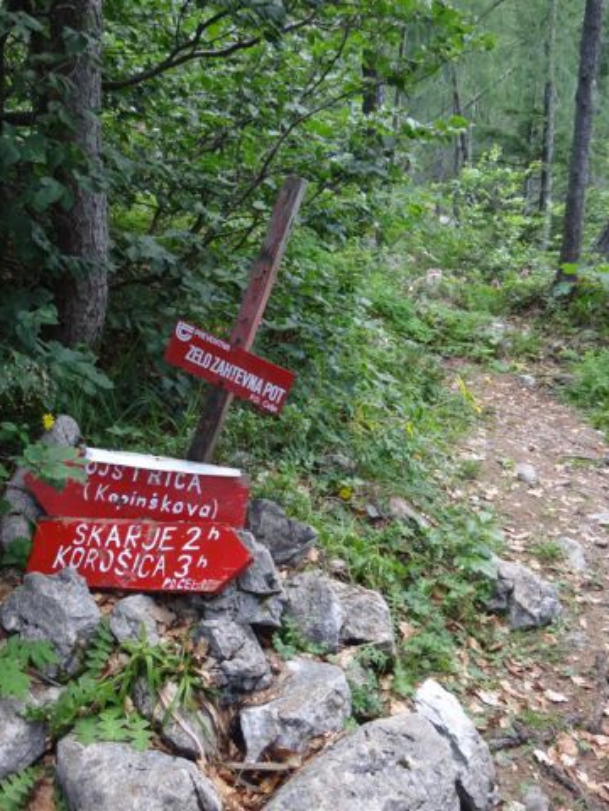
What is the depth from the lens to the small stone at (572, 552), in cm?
507.4
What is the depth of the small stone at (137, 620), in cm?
299.8
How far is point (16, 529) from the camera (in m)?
3.178
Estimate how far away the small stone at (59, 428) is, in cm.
346.3
